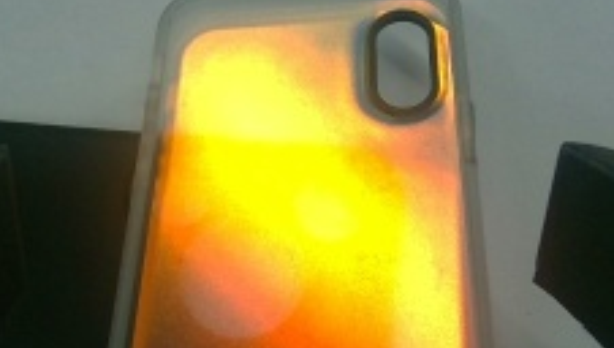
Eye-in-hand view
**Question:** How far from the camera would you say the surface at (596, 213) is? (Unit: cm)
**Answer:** ~9.0 cm

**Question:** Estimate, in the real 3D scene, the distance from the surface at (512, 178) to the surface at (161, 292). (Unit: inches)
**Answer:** ~3.5 in

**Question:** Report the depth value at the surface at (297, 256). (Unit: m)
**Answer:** ~0.131 m

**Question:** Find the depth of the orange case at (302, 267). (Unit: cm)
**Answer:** ~13.0 cm

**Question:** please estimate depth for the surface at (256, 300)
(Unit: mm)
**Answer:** ~127 mm

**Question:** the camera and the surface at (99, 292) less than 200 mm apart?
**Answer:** Yes

